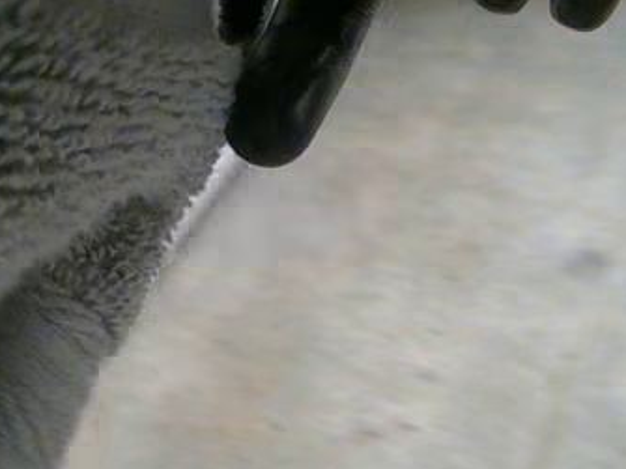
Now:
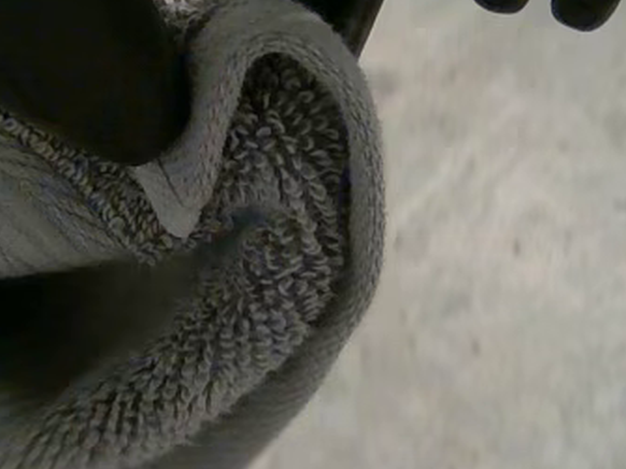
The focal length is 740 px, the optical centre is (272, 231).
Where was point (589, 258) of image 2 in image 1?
out of view
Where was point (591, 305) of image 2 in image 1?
out of view
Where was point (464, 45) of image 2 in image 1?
out of view
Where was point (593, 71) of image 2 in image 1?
out of view
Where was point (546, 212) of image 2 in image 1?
out of view
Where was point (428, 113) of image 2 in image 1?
out of view
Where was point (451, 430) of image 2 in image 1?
out of view
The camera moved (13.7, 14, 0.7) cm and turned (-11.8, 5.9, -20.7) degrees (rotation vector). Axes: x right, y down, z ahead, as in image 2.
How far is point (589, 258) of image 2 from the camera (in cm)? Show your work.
In image 1: out of view, so can't triangulate
Estimated depth ≈ 66.9 cm
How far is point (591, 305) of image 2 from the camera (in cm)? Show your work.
In image 1: out of view, so can't triangulate
Estimated depth ≈ 63.8 cm
